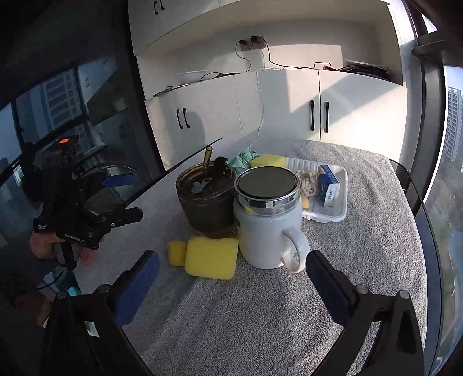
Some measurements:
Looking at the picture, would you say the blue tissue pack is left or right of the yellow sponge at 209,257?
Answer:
right
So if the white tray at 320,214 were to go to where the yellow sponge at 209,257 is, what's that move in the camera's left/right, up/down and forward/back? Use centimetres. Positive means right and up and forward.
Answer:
-17.1, -5.0, -4.3
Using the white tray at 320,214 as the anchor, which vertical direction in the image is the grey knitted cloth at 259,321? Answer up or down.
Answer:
down
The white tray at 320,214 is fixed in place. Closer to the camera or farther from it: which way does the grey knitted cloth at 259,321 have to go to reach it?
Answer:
farther
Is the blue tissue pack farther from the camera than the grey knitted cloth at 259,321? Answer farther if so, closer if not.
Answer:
farther
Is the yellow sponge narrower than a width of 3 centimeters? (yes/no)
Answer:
no
